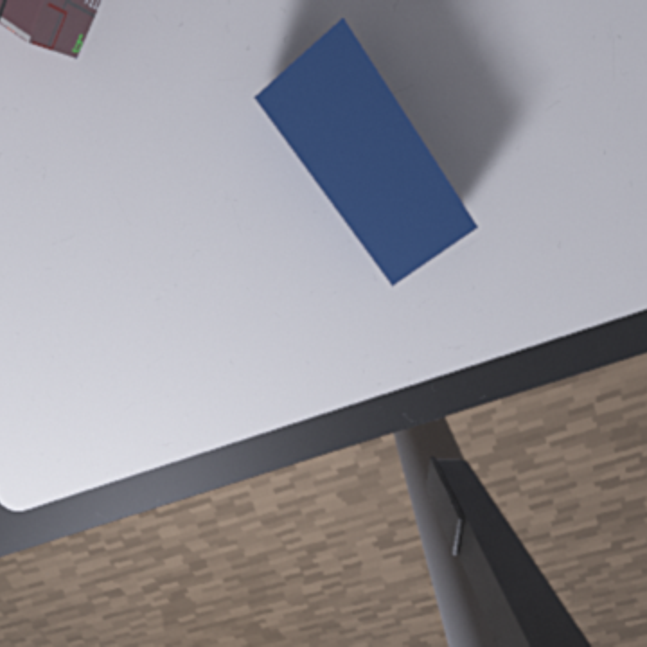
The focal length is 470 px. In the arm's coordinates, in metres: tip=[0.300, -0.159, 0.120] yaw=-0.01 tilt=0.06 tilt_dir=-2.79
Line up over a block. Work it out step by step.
Block: at (365, 155)
Where the gripper would land: (273, 271)
Offset right in the image: about 0.046 m
Offset up in the image: about 0.066 m
Image right, in the arm's axes = (cos(yaw), sin(yaw)) = (cos(-0.01), sin(-0.01)) = (1.000, -0.010)
Image up, in the arm's axes = (-sin(yaw), cos(yaw)) = (0.010, 1.000)
Move = offset right * image right + offset up * image up = 0.046 * (1.000, -0.010) + 0.066 * (0.010, 1.000) = (0.047, 0.066) m
Target = tip + move = (0.300, -0.159) + (0.047, 0.066) = (0.347, -0.093) m
Length of the move = sqrt(0.047^2 + 0.066^2) = 0.081 m
Lined up to begin with (within 0.02 m)? 0.081 >= 0.02, so no
